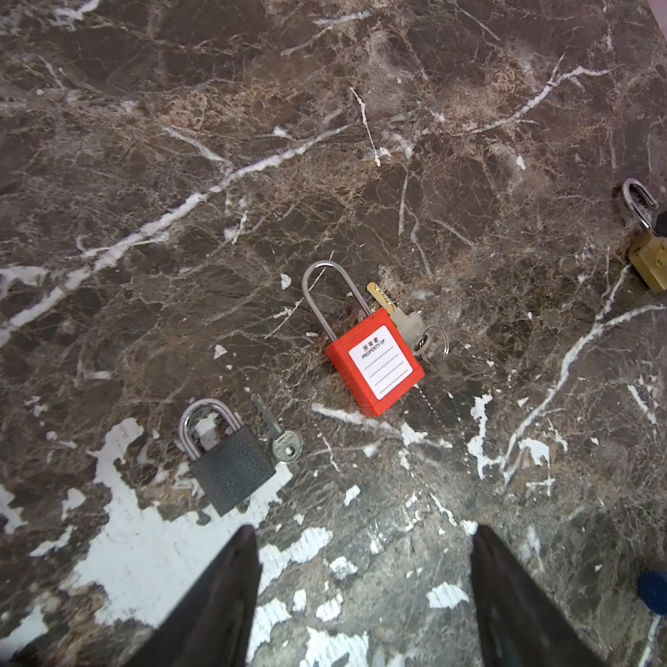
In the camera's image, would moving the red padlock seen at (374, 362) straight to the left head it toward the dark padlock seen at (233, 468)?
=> yes
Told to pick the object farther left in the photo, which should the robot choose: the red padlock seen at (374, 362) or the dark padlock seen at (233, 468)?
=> the dark padlock
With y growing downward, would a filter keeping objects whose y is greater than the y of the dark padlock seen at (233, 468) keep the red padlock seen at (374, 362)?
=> no
